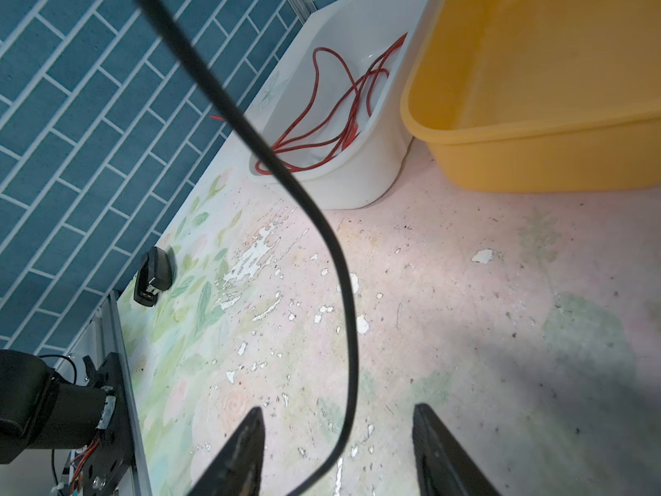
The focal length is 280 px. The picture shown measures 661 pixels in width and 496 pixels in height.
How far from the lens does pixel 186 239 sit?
1.578ft

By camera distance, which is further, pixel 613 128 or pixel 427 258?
pixel 427 258

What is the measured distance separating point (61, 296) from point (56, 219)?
143 mm

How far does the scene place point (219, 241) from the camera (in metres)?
0.403

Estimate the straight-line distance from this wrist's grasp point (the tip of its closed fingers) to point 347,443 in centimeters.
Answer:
9.9

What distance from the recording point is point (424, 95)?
0.652 feet

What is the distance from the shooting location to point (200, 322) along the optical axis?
33.7 cm

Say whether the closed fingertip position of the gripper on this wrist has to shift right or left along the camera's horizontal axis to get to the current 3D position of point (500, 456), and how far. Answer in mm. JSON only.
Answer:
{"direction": "right", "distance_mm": 80}

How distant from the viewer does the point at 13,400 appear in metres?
0.267

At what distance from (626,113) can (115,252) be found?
0.730 meters

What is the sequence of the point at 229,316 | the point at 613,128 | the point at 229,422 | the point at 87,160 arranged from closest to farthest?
the point at 613,128
the point at 229,422
the point at 229,316
the point at 87,160

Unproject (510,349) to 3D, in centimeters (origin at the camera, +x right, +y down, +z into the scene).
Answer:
(9.6, 5.0, 14.5)

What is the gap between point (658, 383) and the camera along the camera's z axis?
11.0 centimetres

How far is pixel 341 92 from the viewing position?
0.376 metres

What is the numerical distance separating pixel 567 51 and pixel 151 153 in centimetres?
64.9

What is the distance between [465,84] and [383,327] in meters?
0.200

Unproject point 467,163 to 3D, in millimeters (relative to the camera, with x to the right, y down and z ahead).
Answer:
(81, -46, 165)

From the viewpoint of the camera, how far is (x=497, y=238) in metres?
0.176

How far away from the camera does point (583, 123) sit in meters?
0.113

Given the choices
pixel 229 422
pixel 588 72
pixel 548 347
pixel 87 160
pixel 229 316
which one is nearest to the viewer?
pixel 548 347

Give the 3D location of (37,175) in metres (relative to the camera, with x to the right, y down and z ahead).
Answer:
(-0.493, -0.114, 0.485)

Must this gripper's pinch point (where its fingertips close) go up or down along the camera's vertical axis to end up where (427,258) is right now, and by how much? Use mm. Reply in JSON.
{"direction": "up", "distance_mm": 47}

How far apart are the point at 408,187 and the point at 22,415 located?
418mm

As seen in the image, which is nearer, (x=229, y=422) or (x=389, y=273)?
(x=389, y=273)

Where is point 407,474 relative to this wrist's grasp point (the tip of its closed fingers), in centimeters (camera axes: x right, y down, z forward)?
(4.1, 6.0, 5.3)

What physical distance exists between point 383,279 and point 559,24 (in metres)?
0.231

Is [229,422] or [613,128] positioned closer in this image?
[613,128]
